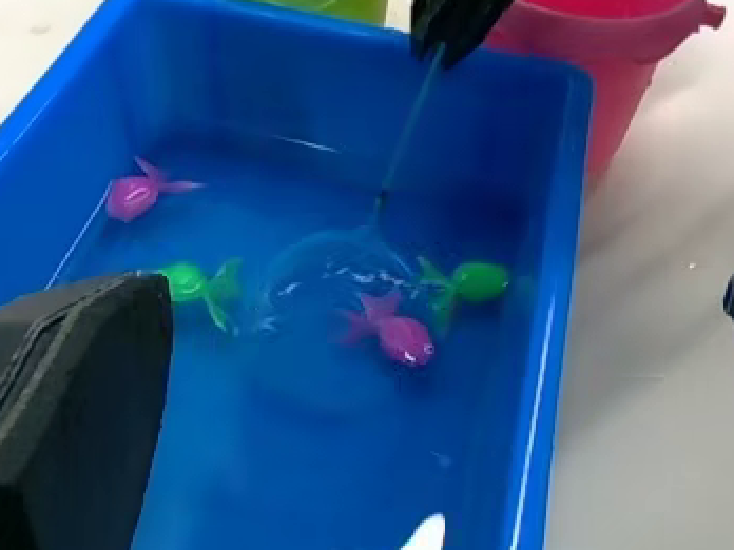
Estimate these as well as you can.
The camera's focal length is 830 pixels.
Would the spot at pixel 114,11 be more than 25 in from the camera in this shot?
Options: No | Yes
No
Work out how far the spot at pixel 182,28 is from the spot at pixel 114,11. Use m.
0.026 m
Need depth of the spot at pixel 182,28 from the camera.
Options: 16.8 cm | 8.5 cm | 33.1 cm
33.1 cm
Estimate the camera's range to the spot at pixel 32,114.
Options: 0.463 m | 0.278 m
0.278 m
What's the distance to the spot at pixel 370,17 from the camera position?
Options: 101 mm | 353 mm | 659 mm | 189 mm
353 mm
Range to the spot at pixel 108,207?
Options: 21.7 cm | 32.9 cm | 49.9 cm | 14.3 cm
32.9 cm
